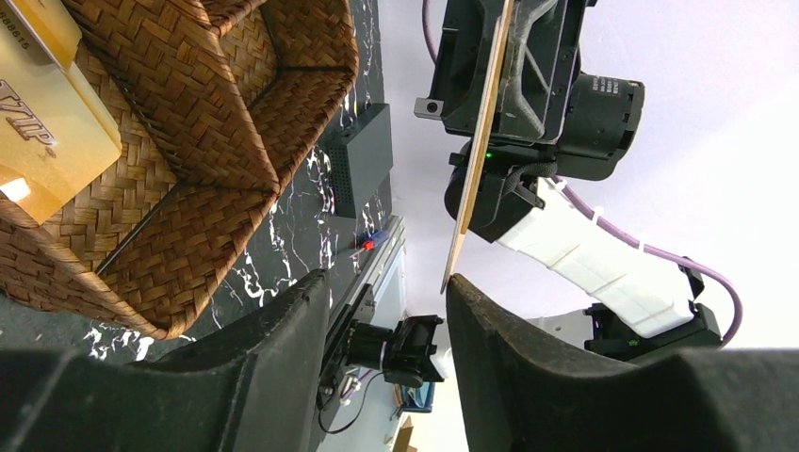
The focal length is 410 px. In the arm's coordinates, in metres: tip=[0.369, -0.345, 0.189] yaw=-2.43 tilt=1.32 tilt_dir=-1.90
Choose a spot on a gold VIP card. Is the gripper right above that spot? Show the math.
Gold VIP card: at (59, 137)
Where the gripper would land: (46, 229)
Error right in the picture ≈ 0.001 m
Error up in the picture ≈ 0.045 m
Picture right, in the arm's axes = (cos(yaw), sin(yaw)) = (cos(-2.43), sin(-2.43)) = (-0.757, -0.653)
Picture up, in the arm's axes = (-sin(yaw), cos(yaw)) = (0.653, -0.757)
Move = error right × picture right + error up × picture up = 0.001 × (-0.757, -0.653) + 0.045 × (0.653, -0.757) = (0.029, -0.035) m
Target = tip + move = (0.369, -0.345) + (0.029, -0.035) = (0.398, -0.380) m
Length of the move = √(0.029² + (-0.035)²) = 0.045 m
Lined up (within 0.02 m)? 0.045 ≥ 0.02, so no
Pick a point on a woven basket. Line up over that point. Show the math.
Woven basket: at (125, 261)
Where the gripper would land: (46, 229)
Error right in the picture ≈ 0.027 m
Error up in the picture ≈ -0.027 m
Picture right, in the arm's axes = (cos(yaw), sin(yaw)) = (cos(-2.43), sin(-2.43)) = (-0.757, -0.653)
Picture up, in the arm's axes = (-sin(yaw), cos(yaw)) = (0.653, -0.757)
Move = error right × picture right + error up × picture up = 0.027 × (-0.757, -0.653) + (-0.027) × (0.653, -0.757) = (-0.038, 0.003) m
Target = tip + move = (0.369, -0.345) + (-0.038, 0.003) = (0.331, -0.342) m
Length of the move = √((-0.038)² + 0.003²) = 0.038 m
Lined up already (within 0.02 m)? 0.038 ≥ 0.02, so no
